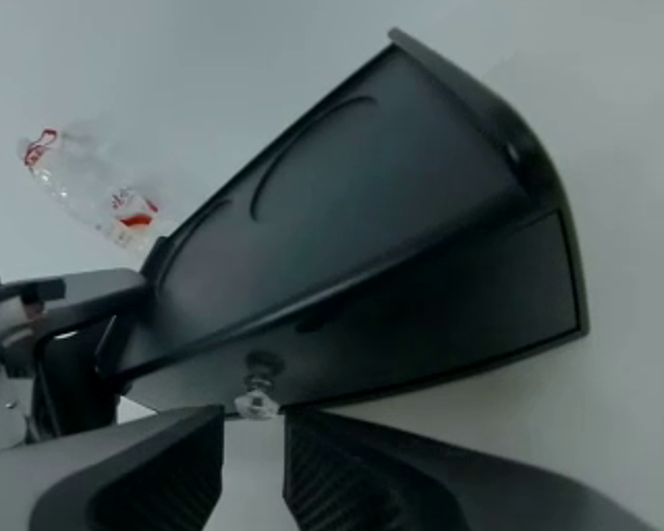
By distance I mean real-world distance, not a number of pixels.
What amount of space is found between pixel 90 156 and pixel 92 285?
0.347m

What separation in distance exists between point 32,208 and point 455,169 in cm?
68.8

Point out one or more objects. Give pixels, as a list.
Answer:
- small metal knob (256, 405)

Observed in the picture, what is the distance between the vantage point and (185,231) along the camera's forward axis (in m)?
0.230

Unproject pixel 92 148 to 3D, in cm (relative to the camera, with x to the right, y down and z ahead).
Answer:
(-34.9, -18.0, 36.1)

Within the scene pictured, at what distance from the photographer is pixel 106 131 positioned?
13.73 inches

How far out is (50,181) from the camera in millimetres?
322

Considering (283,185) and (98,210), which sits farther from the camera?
(98,210)

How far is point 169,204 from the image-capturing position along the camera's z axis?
45.3 centimetres

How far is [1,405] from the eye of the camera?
9.0cm

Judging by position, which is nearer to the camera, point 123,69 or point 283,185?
point 283,185

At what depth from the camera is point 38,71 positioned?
0.261m

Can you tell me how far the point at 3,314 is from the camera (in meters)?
0.114

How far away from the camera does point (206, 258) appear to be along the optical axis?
168 mm

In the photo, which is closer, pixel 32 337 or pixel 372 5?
pixel 32 337

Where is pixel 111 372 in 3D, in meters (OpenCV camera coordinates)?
(-0.132, 0.068, 0.155)

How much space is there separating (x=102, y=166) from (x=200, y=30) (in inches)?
10.32

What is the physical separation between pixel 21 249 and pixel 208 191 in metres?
0.516
